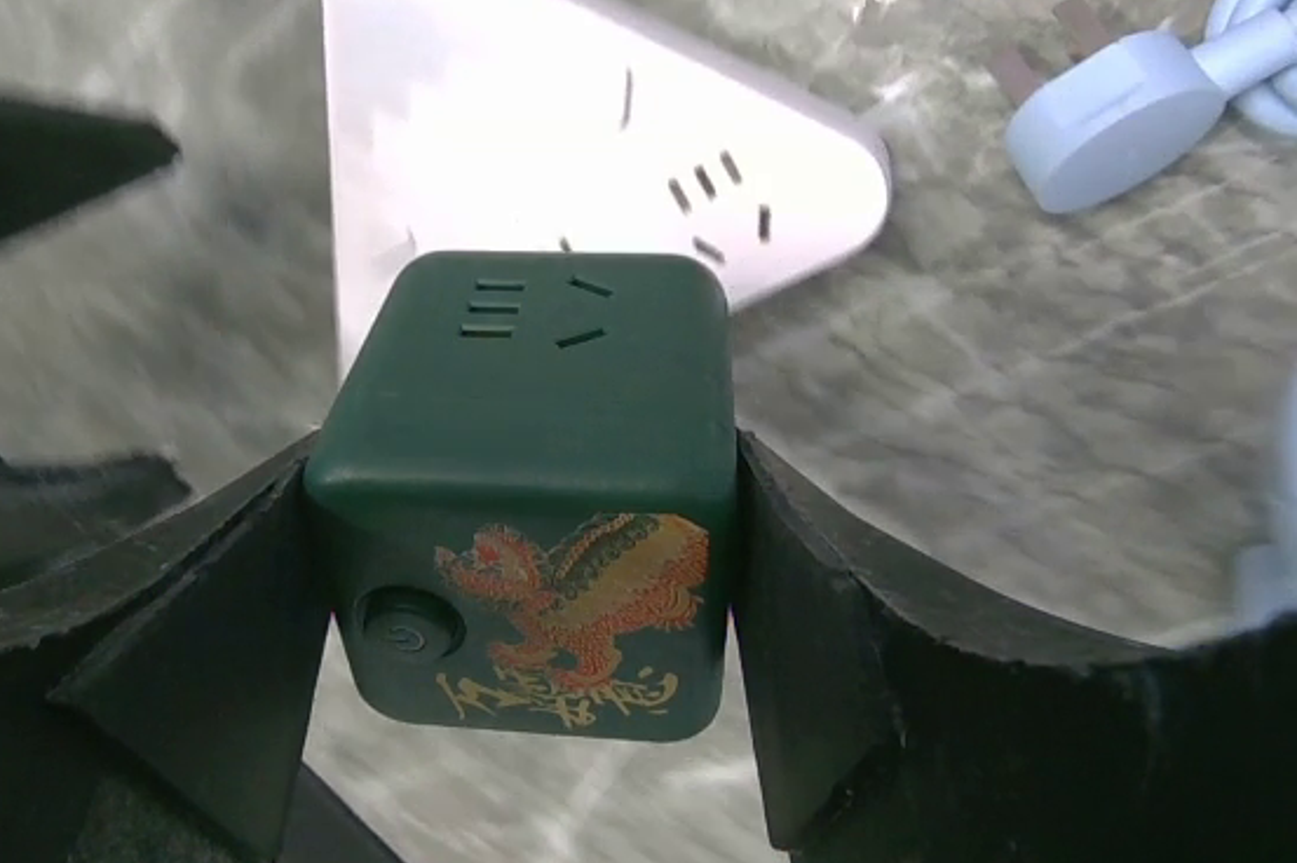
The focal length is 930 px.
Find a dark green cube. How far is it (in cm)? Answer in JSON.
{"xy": [524, 463], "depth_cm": 11.4}
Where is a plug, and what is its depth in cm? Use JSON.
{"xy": [1096, 132], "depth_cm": 16.8}
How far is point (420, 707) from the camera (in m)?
0.137
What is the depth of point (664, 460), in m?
0.113
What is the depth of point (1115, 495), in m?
0.215
